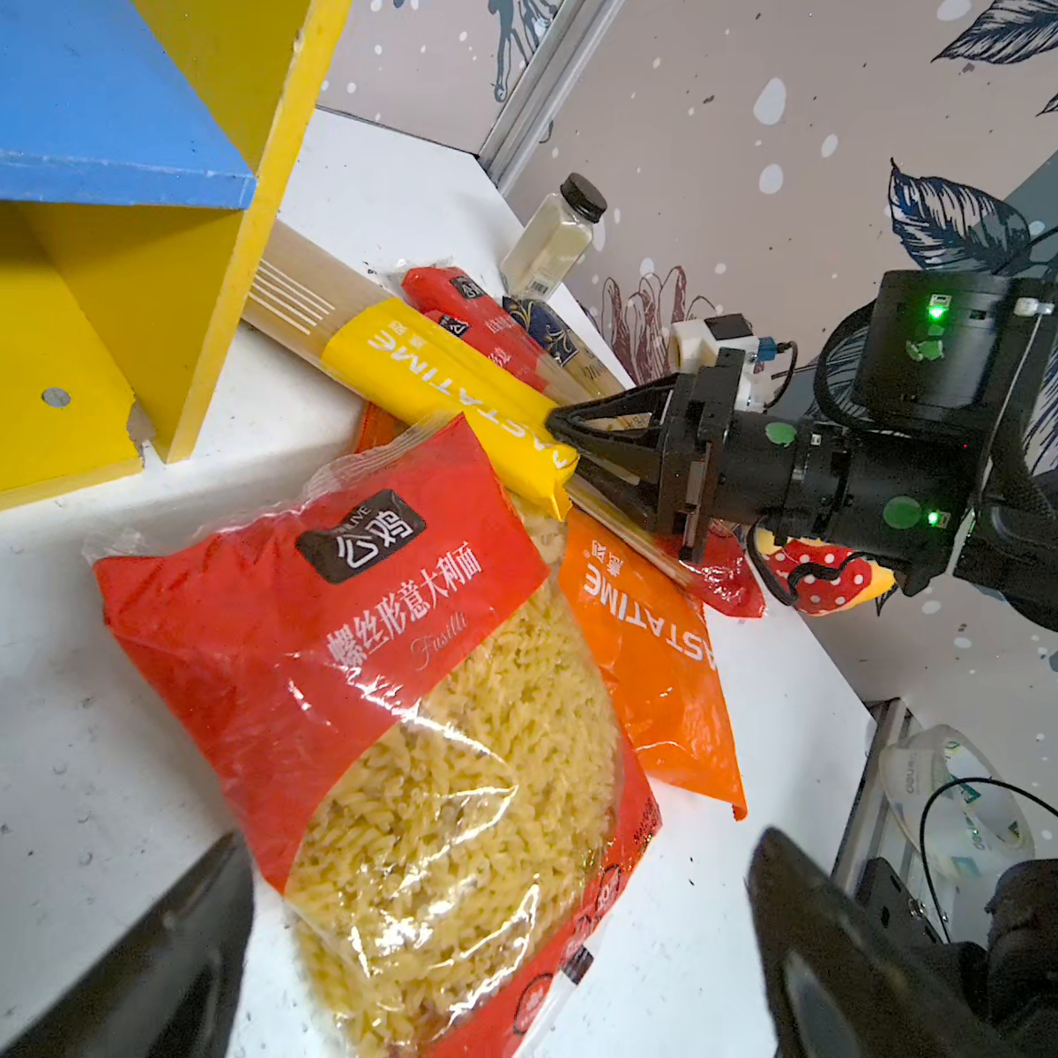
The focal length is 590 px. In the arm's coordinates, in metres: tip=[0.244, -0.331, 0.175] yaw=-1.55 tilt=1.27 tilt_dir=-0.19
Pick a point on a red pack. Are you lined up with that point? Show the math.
Red pack: at (357, 644)
Going straight down, the gripper lands at: (223, 973)
Offset right in the picture ≈ 0.001 m
Offset up in the picture ≈ 0.078 m
Picture right, in the arm's axes = (cos(yaw), sin(yaw)) = (cos(-1.55), sin(-1.55)) = (0.021, -1.000)
Picture up, in the arm's axes = (-sin(yaw), cos(yaw)) = (1.000, 0.021)
Move = offset right × picture right + offset up × picture up = 0.001 × (0.021, -1.000) + 0.078 × (1.000, 0.021) = (0.078, 0.001) m
Goal = tip + move = (0.244, -0.331) + (0.078, 0.001) = (0.322, -0.330) m
Distance to move = √(0.078² + 0.001²) = 0.078 m
Lined up (within 0.02 m)? 0.078 ≥ 0.02, so no
